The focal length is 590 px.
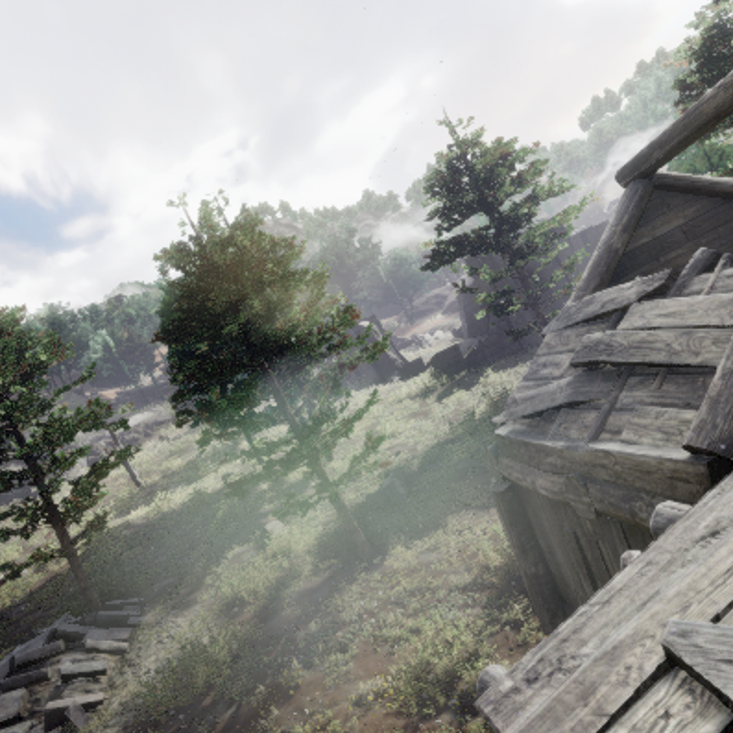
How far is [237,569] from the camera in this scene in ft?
55.8

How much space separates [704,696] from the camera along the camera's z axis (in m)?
3.21

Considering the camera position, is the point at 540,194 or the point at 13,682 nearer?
the point at 13,682

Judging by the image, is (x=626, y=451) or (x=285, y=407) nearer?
(x=626, y=451)

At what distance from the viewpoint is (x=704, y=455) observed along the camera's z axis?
17.0 ft

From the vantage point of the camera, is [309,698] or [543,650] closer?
[543,650]

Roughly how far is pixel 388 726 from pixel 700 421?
22.6ft

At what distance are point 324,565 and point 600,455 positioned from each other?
9981 mm

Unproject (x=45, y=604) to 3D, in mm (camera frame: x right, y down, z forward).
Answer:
(-11749, 8658, 20684)

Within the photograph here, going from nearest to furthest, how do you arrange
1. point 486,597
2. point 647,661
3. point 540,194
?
point 647,661
point 486,597
point 540,194

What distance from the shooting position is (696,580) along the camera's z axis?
3.99 meters

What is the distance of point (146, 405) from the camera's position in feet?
241

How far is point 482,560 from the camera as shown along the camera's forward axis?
41.5ft

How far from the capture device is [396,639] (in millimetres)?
11394

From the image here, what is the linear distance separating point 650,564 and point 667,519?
1.91 feet

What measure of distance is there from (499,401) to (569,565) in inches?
640

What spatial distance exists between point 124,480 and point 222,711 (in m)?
28.5

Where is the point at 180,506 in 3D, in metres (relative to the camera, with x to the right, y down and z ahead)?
(-8.76, 6.49, 26.88)

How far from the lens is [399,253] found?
63774 millimetres

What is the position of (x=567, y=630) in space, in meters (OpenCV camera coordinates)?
(1.36, 1.82, 4.36)

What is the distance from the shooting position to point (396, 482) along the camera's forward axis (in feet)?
60.1

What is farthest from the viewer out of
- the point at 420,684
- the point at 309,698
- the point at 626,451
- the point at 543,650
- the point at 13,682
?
the point at 13,682

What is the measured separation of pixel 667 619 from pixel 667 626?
8.2 inches
